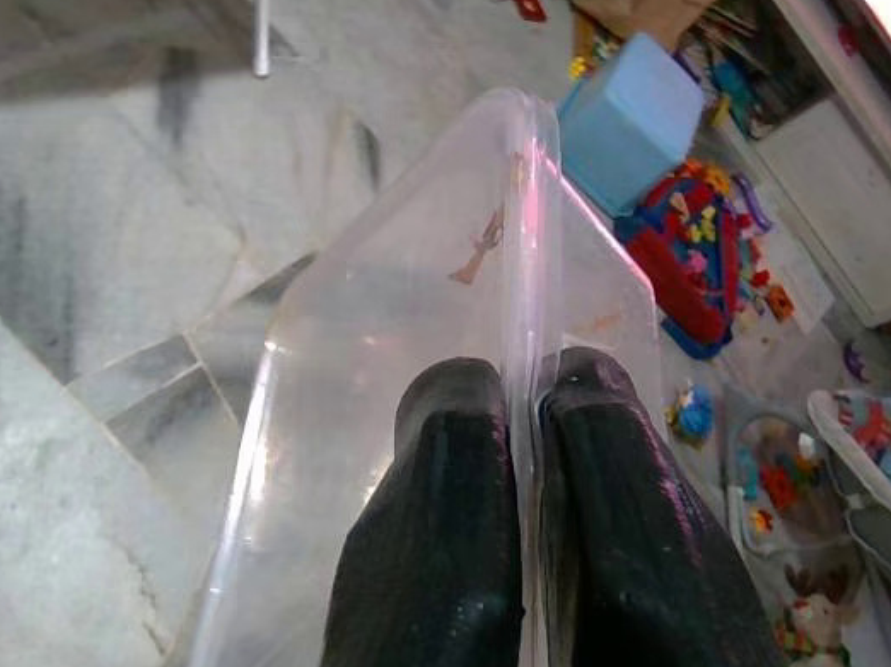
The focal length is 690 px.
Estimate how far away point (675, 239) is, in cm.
134.1
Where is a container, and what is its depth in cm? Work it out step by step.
Pixel: (628, 120)
Edge pixels: (583, 80), (671, 169)
Apparent size = sqrt((671 - 583)^2 + (169 - 80)^2) = 125 px
Actual size ≈ 22.1 cm
Distance = focal length * actual size / apparent size = 690 * 22.1 / 125 = 122.0 cm
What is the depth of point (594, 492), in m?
0.065
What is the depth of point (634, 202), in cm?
127.8
